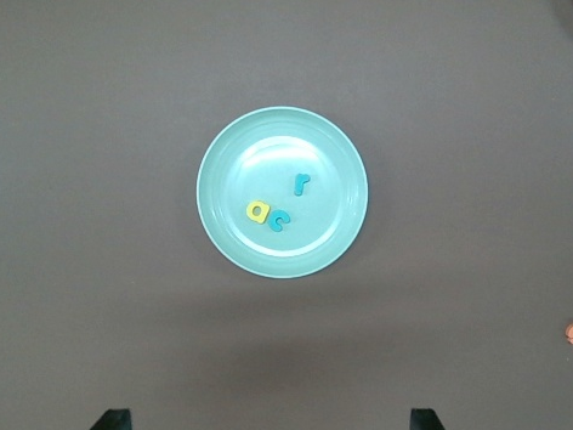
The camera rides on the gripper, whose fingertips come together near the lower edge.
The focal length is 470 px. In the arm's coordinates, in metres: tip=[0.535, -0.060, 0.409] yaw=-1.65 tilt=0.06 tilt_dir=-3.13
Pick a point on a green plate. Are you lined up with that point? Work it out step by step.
Green plate: pixel (262, 157)
Spot straight below the gripper: (292, 242)
Offset right in the picture: about -0.033 m
Offset up in the picture: about 0.101 m
Picture right, in the arm's axes = (cos(yaw), sin(yaw)) = (cos(-1.65), sin(-1.65)) = (-0.079, -0.997)
Picture up, in the arm's axes = (-sin(yaw), cos(yaw)) = (0.997, -0.079)
Move = offset right * picture right + offset up * picture up = -0.033 * (-0.079, -0.997) + 0.101 * (0.997, -0.079) = (0.103, 0.025) m
Goal = tip + move = (0.535, -0.060) + (0.103, 0.025) = (0.638, -0.035) m
Length of the move = sqrt(0.103^2 + 0.025^2) = 0.106 m
Lined up (within 0.02 m)? 0.106 >= 0.02, so no
